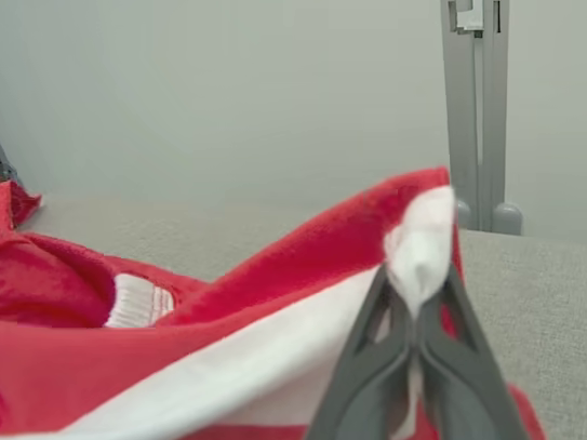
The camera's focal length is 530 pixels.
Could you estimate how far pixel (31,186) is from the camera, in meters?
About 1.218 m from the camera.
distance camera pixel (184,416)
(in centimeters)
11.2 cm, roughly.
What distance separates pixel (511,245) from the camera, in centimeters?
It's about 38.5 cm away.
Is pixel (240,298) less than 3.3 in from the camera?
no
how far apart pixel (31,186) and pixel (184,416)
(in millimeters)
Best guess: 1222 mm.
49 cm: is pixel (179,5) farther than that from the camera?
yes
